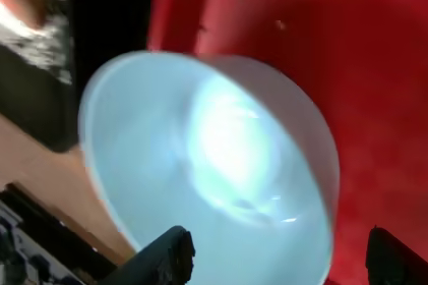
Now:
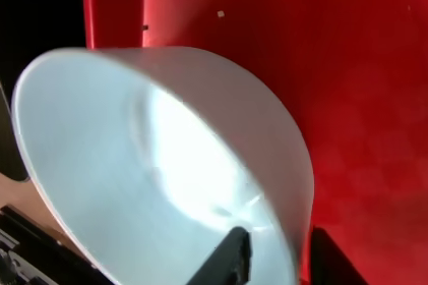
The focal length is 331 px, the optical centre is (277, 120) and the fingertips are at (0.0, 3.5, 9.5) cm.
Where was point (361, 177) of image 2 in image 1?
[385, 176]
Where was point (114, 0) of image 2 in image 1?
[185, 4]
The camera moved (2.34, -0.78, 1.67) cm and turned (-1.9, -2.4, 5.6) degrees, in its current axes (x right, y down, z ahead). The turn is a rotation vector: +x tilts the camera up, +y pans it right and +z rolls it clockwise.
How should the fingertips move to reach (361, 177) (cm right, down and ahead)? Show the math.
Match in image 1: (385, 176)
Lens distortion: small
Without the rotation = (385, 176) rotated by (1.9, 2.4, -5.6) degrees = (405, 154)
Parallax in x = 405 - 361 = 44 px
Pixels from centre = 405 - 277 = 128 px
Depth = (focal length × move right - pixels from centre × move ahead) / parallax = (331 × 2.34 - 128 × 1.67) / 44 = (774.54 - 213.76) / 44 = 560.78 / 44 = 12.7 cm
Right of the camera = (x - centre x) × depth / focal length = (361 - 277) × 12.7 / 331 = 3.2 cm
Down from the camera = (y - centre y) × depth / focal length = (177 - 120) × 12.7 / 331 = 2.2 cm
Offset = (right, down, depth) - fingertips = (3.2, 2.2, 12.7) - (0.0, 3.5, 9.5) = (3.2, -1.3, 3.2) cm
Between the fingers? no
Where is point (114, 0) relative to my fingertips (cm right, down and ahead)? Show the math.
Match in image 1: (185, 4)
Lens distortion: small
Without the rotation = (185, 4) rotated by (1.9, 2.4, -5.6) degrees = (187, 2)
Parallax in x = 187 - 114 = 73 px
Pixels from centre = 187 - 277 = -90 px
Depth = (focal length × move right - pixels from centre × move ahead) / parallax = (331 × 2.34 - (-90) × 1.67) / 73 = (774.54 - (-150.3)) / 73 = 924.84 / 73 = 12.7 cm
Right of the camera = (x - centre x) × depth / focal length = (114 - 277) × 12.7 / 331 = -6.3 cm
Down from the camera = (y - centre y) × depth / focal length = (0 - 120) × 12.7 / 331 = -4.6 cm
Offset = (right, down, depth) - fingertips = (-6.3, -4.6, 12.7) - (0.0, 3.5, 9.5) = (-6.3, -8.1, 3.2) cm
Between the fingers? no
